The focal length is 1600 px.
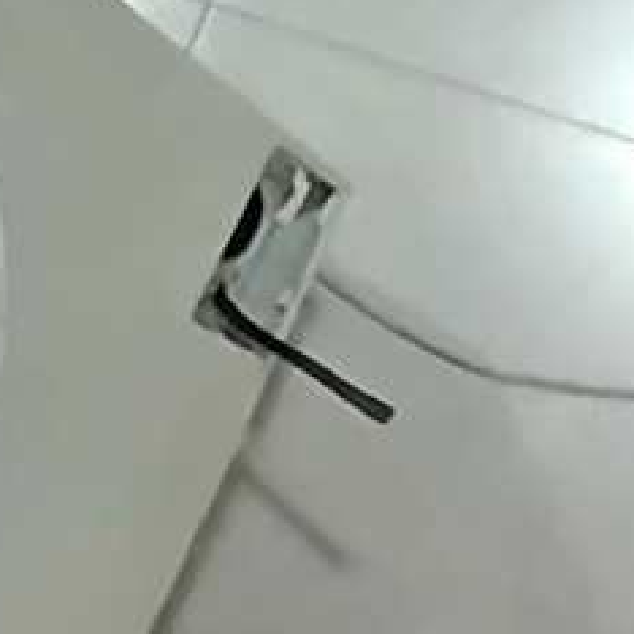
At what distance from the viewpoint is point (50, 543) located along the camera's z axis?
99.4 cm

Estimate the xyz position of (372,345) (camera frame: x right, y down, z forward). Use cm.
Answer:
(4.4, 2.2, 125.3)

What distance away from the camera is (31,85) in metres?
0.826

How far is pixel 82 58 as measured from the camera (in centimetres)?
84.4

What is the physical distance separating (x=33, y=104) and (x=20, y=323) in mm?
135

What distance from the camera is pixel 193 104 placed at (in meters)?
0.924

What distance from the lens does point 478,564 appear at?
1235mm

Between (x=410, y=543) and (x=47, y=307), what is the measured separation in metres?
0.431

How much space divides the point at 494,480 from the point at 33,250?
484 millimetres

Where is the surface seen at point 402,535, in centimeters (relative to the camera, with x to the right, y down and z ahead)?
(6.6, 16.6, 124.2)

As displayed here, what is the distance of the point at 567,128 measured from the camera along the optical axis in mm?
1288

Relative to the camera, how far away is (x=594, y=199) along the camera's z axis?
1.304m

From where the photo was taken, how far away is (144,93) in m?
0.892

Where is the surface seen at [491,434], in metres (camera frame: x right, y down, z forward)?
(0.135, 0.091, 1.240)

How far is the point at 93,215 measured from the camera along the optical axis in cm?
90.7

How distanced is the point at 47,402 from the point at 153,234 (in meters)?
0.114
